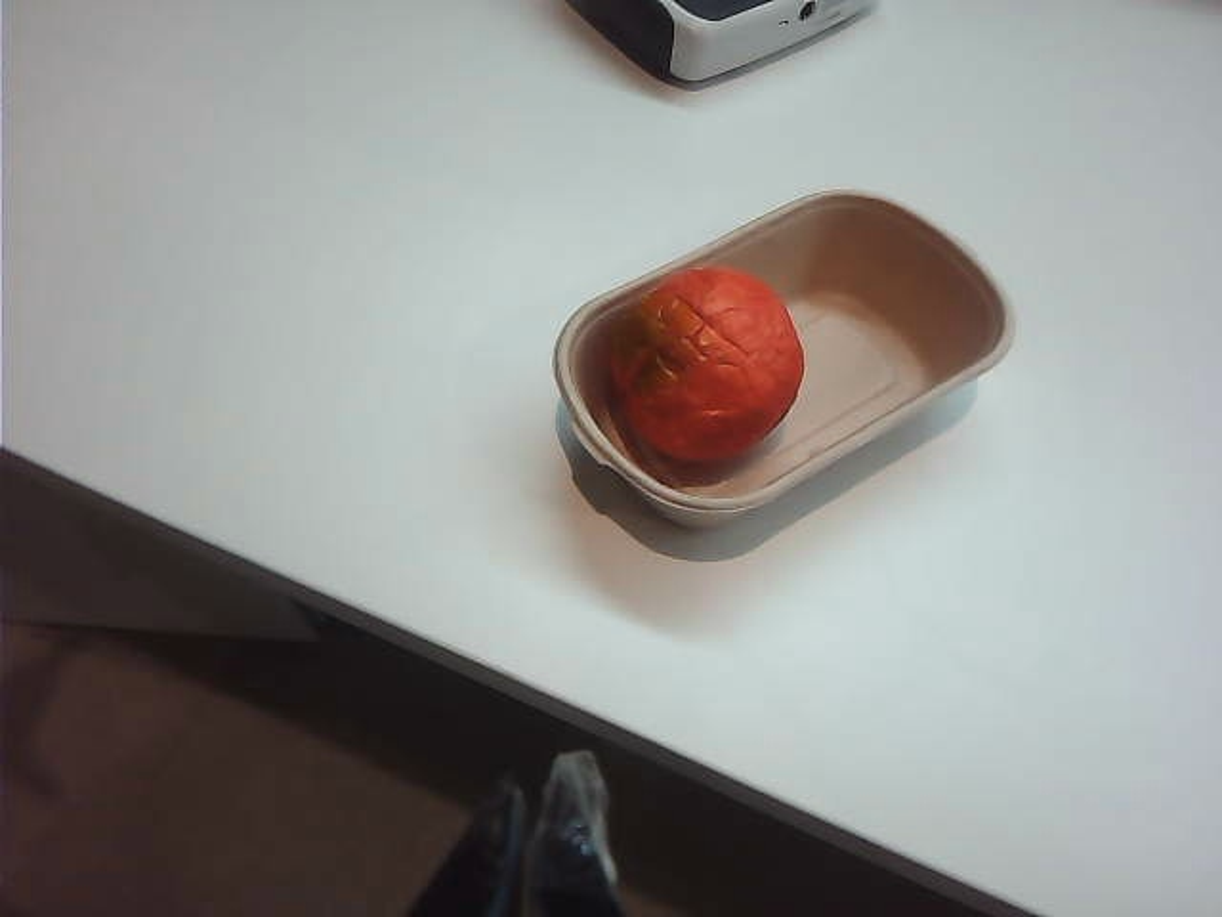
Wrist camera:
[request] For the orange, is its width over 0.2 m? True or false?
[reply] false
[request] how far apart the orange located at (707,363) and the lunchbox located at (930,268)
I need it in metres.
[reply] 0.139 m
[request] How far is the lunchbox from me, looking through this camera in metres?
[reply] 0.385 m, roughly.
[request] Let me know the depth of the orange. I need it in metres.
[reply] 0.310 m from the camera.
